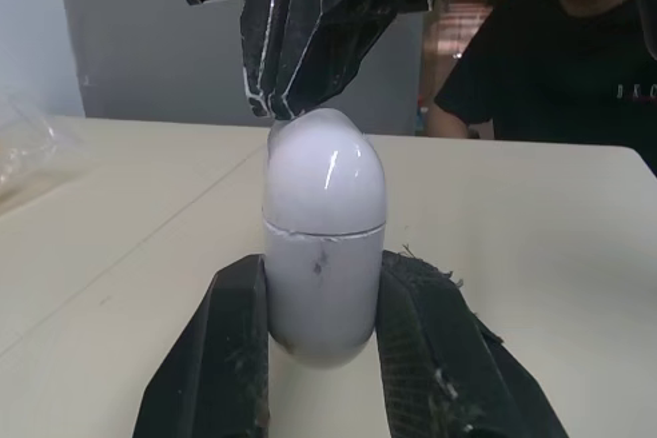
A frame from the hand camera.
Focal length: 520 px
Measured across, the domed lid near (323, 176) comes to eighteen millimetres.
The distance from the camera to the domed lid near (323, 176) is seventy-eight millimetres.
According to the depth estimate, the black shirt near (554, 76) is eight hundred forty-four millimetres from the camera.
